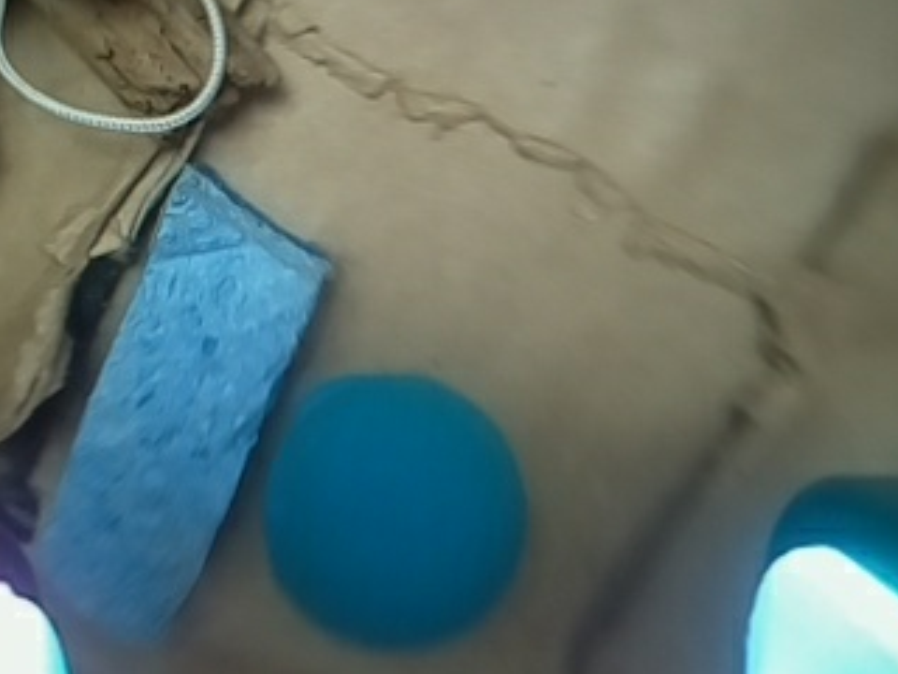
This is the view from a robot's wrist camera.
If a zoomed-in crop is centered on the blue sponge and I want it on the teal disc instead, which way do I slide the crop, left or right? Right.
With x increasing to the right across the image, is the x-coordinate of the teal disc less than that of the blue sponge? No.
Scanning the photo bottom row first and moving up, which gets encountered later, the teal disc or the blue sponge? The blue sponge.
